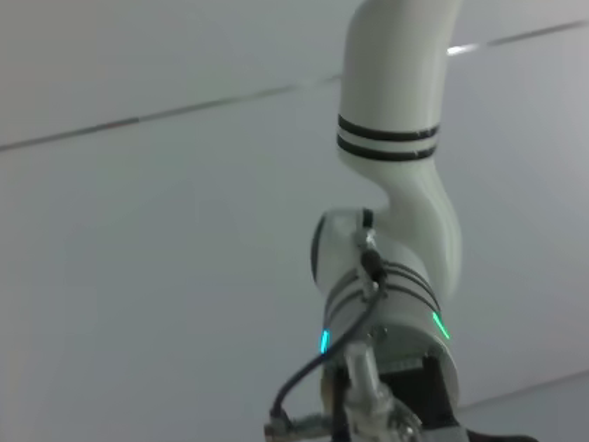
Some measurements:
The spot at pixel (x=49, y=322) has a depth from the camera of 32.8 in.
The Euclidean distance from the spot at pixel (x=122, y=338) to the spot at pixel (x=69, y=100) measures 9.6 in.
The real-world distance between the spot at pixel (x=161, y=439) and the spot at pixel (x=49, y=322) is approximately 6.9 in.
